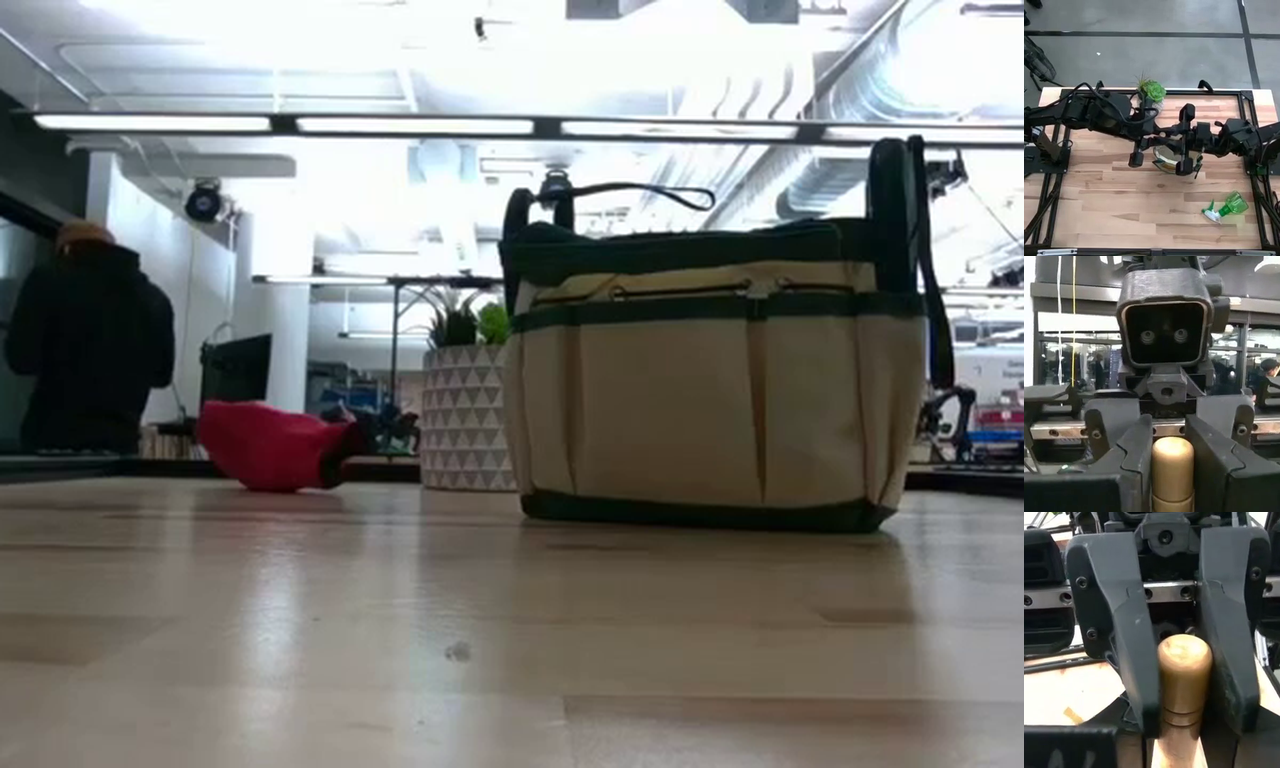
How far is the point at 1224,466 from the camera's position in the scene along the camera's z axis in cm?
6.2

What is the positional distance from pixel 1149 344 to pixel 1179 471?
74 millimetres

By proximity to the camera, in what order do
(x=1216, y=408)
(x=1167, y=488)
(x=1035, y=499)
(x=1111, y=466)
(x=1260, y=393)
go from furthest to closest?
(x=1260, y=393) → (x=1216, y=408) → (x=1167, y=488) → (x=1111, y=466) → (x=1035, y=499)

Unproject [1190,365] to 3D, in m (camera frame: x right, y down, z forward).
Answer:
(0.023, -0.011, 0.137)

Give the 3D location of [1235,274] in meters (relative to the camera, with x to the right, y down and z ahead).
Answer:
(1.093, -1.431, 3.022)

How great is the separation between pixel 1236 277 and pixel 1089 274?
74.46 inches

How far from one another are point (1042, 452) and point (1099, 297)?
9.543 ft

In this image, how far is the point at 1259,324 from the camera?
3.110m

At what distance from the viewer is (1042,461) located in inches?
5.70

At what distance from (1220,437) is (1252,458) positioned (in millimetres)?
15

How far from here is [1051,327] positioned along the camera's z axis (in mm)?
2870

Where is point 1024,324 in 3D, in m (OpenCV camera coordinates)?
(-1.582, -0.733, 2.828)

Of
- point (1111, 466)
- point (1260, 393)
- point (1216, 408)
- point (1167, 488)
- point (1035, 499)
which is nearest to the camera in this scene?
point (1035, 499)

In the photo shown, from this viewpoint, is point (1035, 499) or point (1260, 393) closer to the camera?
point (1035, 499)

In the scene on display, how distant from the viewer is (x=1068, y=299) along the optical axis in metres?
2.818

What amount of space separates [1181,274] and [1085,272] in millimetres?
3060

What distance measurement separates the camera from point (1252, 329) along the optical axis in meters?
3.133

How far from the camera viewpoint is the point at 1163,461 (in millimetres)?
82

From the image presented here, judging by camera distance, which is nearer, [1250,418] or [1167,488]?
[1167,488]

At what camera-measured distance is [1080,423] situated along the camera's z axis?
14.3 centimetres

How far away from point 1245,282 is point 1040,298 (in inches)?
103.73

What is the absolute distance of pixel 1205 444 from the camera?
7.6 centimetres

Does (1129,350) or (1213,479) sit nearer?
(1213,479)
